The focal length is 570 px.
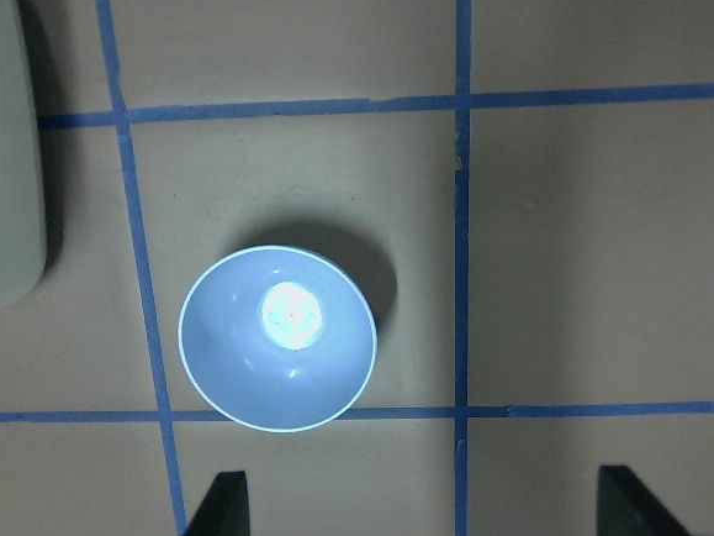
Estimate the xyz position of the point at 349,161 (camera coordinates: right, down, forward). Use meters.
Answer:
(-0.005, -0.076, 0.410)

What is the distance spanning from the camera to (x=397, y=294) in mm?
435

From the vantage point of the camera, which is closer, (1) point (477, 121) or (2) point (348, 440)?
(1) point (477, 121)

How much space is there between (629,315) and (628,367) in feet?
0.141

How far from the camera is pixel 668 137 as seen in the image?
0.388m

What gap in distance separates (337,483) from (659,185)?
34.4 cm

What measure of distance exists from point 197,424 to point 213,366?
0.085m

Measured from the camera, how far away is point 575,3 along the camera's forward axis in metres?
0.371

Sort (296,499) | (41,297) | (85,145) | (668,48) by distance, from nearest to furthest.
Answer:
1. (668,48)
2. (85,145)
3. (41,297)
4. (296,499)

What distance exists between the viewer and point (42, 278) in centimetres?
45.1

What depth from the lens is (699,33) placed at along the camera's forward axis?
1.212 feet

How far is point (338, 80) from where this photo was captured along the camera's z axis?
395 mm

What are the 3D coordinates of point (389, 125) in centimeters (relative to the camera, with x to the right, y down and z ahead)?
(2.2, -10.0, 40.1)

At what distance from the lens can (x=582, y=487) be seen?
0.467 m

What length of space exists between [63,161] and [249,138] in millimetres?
139

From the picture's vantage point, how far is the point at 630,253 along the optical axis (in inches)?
16.22

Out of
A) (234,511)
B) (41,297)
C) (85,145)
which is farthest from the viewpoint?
(41,297)

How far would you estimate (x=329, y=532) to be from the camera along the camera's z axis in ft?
1.634

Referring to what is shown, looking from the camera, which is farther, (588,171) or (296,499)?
(296,499)

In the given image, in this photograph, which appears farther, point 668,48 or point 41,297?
point 41,297

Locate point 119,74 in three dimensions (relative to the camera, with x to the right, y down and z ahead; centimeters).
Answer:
(-16.6, -13.4, 40.5)

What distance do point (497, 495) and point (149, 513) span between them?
0.303 m

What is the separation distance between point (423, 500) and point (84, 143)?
0.388 meters
